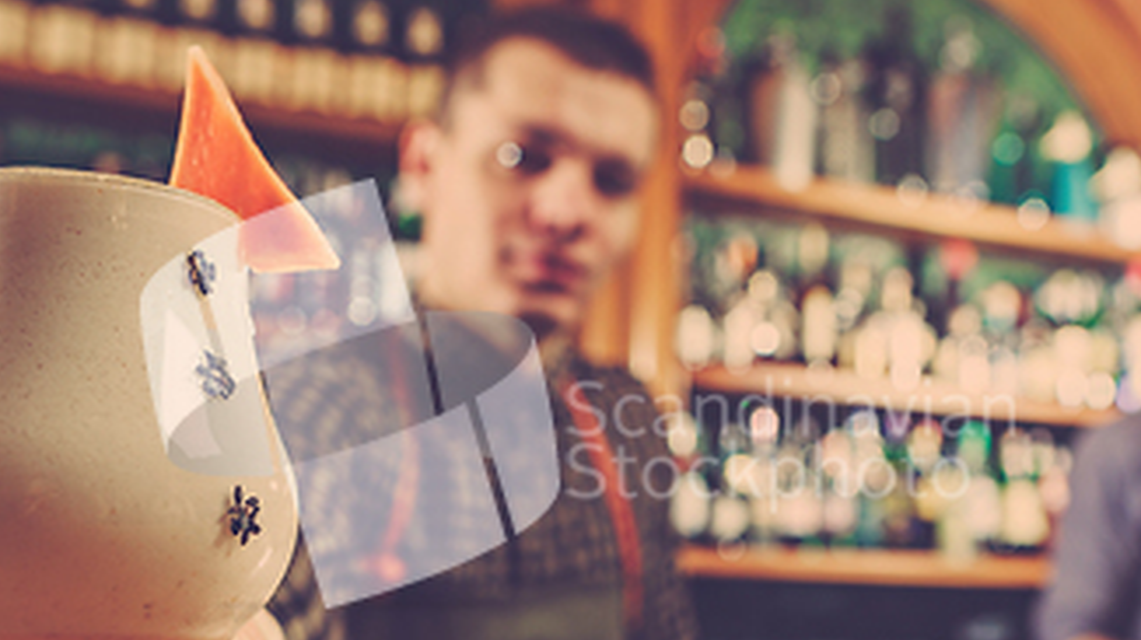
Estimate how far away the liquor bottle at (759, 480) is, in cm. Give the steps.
Opposite edges: (762, 401), (757, 541)
Actual size ≈ 34.5 cm
Size in the image = √((762 − 757)² + (541 − 401)²) = 140 px
Focal length ≈ 1180 px
Depth = focal length × actual size ÷ size in the image = 1180 × 34.5 ÷ 140 = 290.8 cm
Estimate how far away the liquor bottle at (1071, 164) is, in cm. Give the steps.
Opposite edges: (1064, 110), (1069, 218)
Actual size ≈ 31.0 cm
Size in the image = √((1069 − 1064)² + (218 − 110)²) = 108 px
Depth = focal length × actual size ÷ size in the image = 1180 × 31.0 ÷ 108 = 338.7 cm
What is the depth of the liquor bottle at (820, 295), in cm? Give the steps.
Opposite edges: (816, 224), (819, 366)
Actual size ≈ 36.4 cm
Size in the image = √((819 − 816)² + (366 − 224)²) = 142 px
Depth = focal length × actual size ÷ size in the image = 1180 × 36.4 ÷ 142 = 302.5 cm
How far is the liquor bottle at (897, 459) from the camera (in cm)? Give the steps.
Opposite edges: (901, 411), (900, 548)
Actual size ≈ 35.3 cm
Size in the image = √((901 − 900)² + (548 − 411)²) = 137 px
Depth = focal length × actual size ÷ size in the image = 1180 × 35.3 ÷ 137 = 304.0 cm
